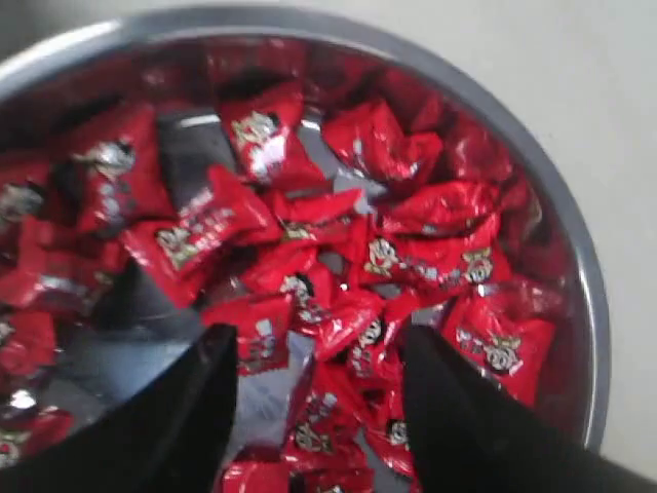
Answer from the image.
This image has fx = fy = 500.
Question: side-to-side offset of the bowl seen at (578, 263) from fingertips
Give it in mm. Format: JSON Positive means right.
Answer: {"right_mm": 85}

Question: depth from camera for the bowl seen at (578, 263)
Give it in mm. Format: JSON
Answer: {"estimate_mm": 170}

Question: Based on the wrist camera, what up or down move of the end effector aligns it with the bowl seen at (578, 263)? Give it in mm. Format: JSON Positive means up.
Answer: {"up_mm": 1}

